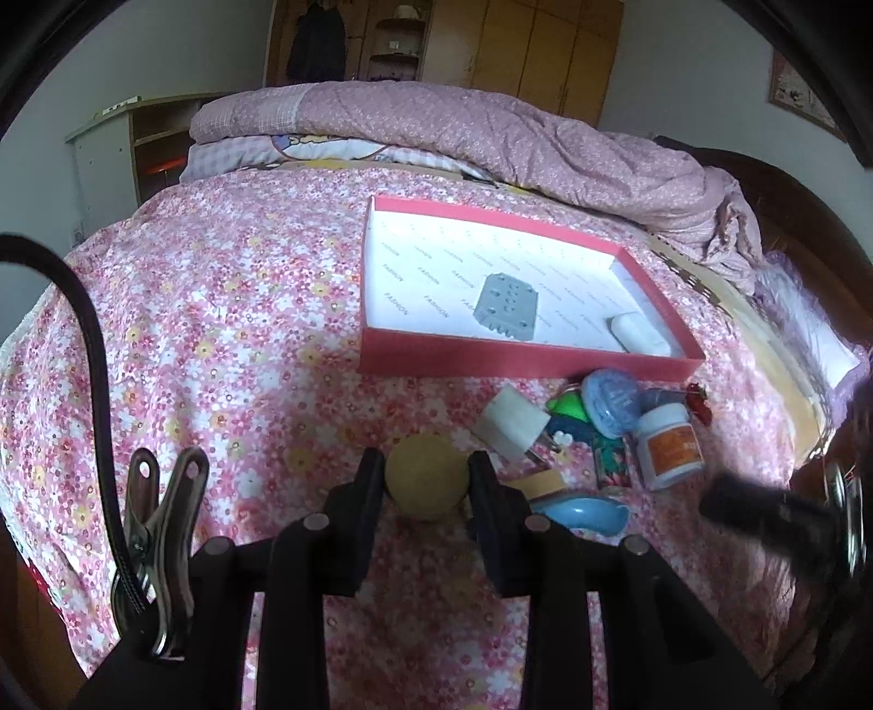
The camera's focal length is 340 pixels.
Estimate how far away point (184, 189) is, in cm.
32.8
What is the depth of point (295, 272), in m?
0.22
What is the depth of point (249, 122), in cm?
50.9
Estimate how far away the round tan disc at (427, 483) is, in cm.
12.1
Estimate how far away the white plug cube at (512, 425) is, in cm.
15.9
